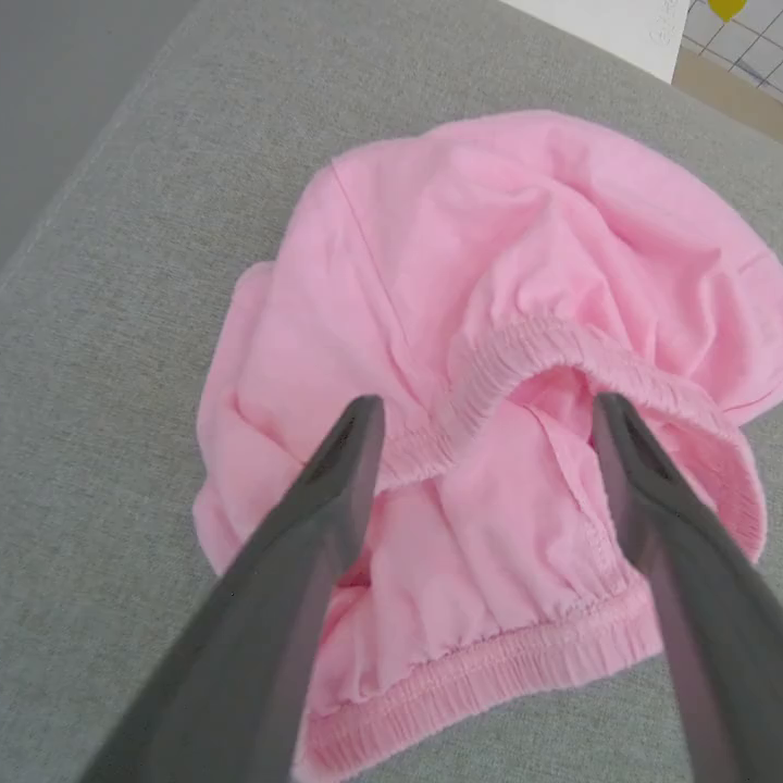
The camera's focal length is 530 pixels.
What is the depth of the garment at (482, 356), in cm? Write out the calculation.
Physical size ~ 17.7 cm
Edge pixels: (396, 141), (609, 673)
Size in pixels = sqrt((609 - 396)**2 + (673 - 141)**2) = 573 px
Distance from the camera = focal length * physical size / size in pixels = 530 * 17.7 / 573 = 16.4 cm
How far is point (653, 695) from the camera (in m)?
0.181
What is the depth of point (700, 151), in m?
0.264
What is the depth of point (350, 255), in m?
0.169
